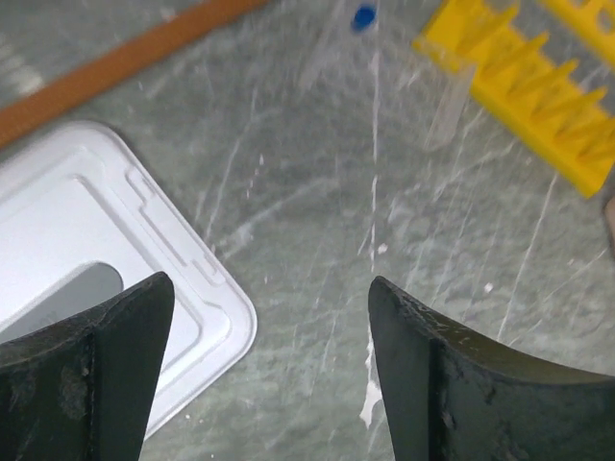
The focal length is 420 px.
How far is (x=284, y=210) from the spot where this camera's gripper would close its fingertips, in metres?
0.198

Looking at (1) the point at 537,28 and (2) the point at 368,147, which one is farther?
(1) the point at 537,28

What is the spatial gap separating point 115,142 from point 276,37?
0.524 ft

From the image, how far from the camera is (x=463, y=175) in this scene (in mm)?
392

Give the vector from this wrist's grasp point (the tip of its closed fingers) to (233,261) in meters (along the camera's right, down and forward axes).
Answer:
(-0.046, 0.007, 0.181)

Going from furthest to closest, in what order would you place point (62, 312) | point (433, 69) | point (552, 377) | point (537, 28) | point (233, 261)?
point (537, 28) > point (433, 69) > point (233, 261) > point (62, 312) > point (552, 377)

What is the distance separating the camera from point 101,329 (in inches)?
3.50

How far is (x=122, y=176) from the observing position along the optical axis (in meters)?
0.296

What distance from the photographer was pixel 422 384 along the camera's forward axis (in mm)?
90

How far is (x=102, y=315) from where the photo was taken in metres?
0.098

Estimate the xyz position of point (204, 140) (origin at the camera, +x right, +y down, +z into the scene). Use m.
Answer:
(-0.083, -0.072, 0.329)

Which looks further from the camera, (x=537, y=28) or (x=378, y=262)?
(x=537, y=28)

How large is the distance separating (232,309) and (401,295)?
212 millimetres

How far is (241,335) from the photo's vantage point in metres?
0.311

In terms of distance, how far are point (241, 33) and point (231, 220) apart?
157mm

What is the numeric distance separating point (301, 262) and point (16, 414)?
0.287 metres

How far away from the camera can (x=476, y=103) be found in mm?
400

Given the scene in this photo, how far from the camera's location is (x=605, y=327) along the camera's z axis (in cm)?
42.4

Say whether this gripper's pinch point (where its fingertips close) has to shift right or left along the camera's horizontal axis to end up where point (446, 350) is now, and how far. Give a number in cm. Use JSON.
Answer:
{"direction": "right", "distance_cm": 4.1}

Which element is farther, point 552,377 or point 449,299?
point 449,299

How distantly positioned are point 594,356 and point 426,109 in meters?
0.295

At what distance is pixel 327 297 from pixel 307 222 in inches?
2.55

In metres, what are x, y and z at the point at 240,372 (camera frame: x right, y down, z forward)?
(-0.053, 0.113, 0.326)

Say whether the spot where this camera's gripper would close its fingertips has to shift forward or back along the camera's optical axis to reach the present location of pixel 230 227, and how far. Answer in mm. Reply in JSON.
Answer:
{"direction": "forward", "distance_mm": 182}

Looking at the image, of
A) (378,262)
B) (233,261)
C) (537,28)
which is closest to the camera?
(233,261)

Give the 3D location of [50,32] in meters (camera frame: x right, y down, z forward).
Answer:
(-0.193, -0.149, 0.300)

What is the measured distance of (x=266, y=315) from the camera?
0.334 metres
